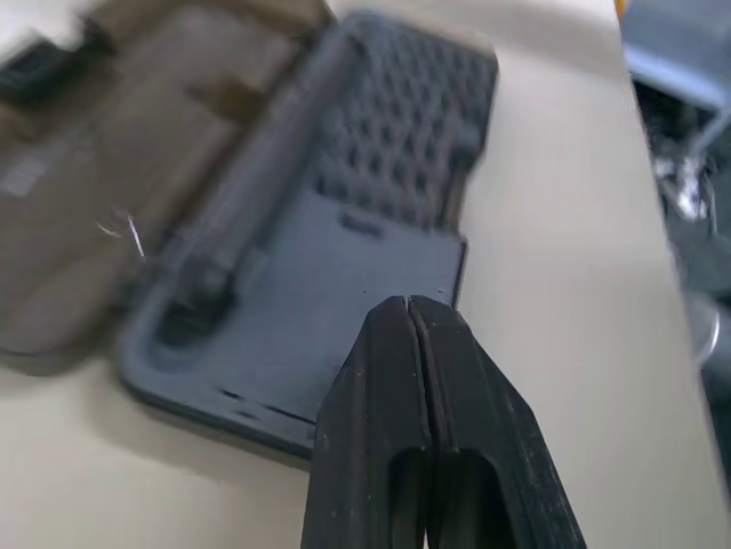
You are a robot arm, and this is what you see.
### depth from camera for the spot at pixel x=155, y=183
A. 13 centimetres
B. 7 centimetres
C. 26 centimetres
A

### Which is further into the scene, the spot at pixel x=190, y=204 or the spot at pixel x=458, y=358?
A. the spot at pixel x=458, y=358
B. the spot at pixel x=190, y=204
B

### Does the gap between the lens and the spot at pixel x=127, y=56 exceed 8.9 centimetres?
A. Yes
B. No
A

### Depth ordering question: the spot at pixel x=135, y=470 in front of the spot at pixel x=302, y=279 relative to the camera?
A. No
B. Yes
B

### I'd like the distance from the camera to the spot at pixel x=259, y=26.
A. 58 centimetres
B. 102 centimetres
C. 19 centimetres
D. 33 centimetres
C

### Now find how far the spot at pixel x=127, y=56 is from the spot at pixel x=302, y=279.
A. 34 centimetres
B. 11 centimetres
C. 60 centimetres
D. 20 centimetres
B

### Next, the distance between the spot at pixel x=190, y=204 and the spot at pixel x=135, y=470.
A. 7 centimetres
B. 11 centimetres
A

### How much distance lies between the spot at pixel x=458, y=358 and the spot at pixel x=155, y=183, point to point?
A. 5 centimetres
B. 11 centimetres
B

